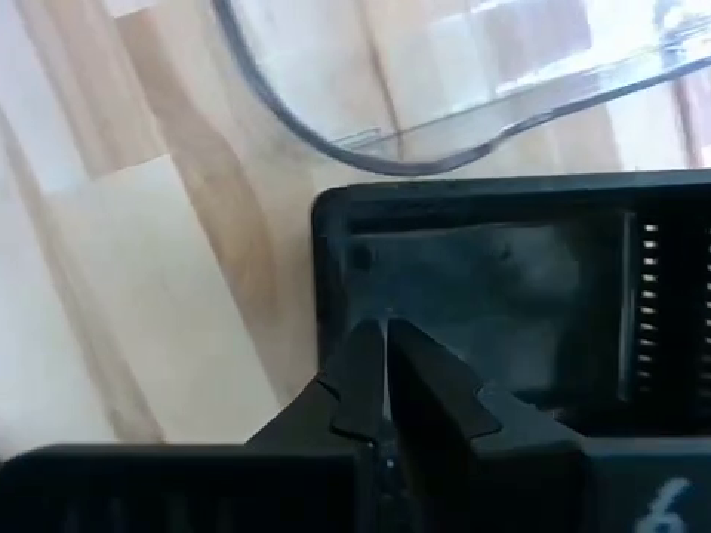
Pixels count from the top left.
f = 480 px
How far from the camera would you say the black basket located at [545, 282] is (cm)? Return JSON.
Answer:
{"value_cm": 20.3}
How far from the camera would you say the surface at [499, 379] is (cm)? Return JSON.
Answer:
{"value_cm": 20.4}
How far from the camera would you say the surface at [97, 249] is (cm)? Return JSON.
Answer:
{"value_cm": 16.7}
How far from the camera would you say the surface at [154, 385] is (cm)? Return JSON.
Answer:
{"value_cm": 17.7}
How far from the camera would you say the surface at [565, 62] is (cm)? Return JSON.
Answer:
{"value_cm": 19.8}
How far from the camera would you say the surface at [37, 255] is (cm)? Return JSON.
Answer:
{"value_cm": 16.3}
